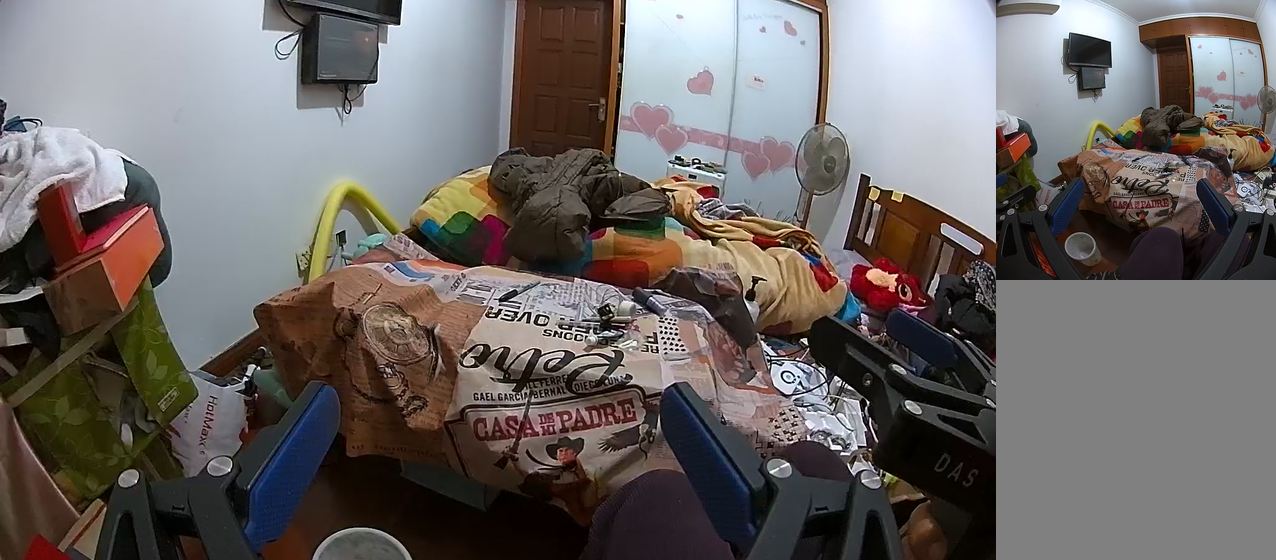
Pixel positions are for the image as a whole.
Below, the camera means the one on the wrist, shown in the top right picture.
If you stretched a string from the pen at (x=1140, y=158) straight to the purple marker at (x=1187, y=160), how long would it be, in centimeters? Digits only. -> 28.2
Estimate how far from the lens the point at (x=1194, y=152) is. Give it in centimeters. Digits only. -> 80.9
Where along the depth axis is the pen at (x=1140, y=158), counting from the camera, in centimeters? Digits only. -> 80.1
How far is the point at (x=1063, y=63) to the point at (x=1063, y=82), in centimeters? Digits only. -> 23.3
So how far away from us is the purple marker at (x=1187, y=160) in this picture, in centimeters? Digits only. -> 68.4
Is the point at (x=1233, y=69) less than 400cm from the camera? Write 1 for yes and 0 for no. -> 1
What's the distance to the point at (x=1063, y=82) from the camera position, in centimeters? Digits only. -> 122.4
